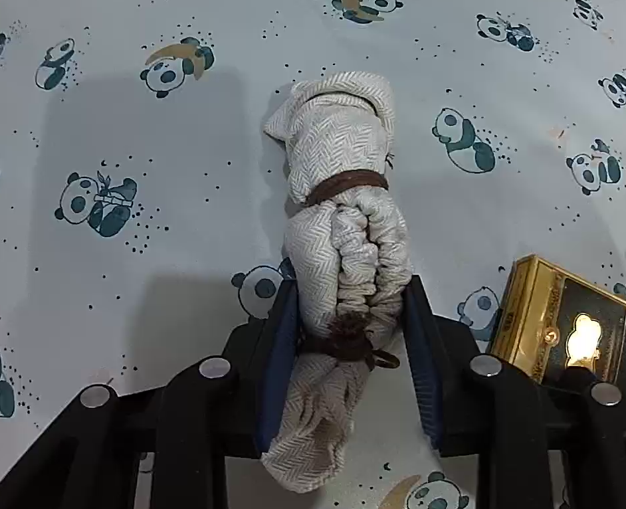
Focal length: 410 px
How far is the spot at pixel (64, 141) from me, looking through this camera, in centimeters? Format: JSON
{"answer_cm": 15}
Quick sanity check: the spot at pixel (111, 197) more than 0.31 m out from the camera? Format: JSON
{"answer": false}
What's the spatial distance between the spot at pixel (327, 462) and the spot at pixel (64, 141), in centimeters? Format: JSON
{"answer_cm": 16}
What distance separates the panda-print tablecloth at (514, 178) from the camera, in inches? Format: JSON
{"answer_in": 6}
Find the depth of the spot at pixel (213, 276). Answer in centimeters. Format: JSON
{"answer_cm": 14}
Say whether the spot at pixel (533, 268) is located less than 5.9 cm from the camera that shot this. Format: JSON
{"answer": false}
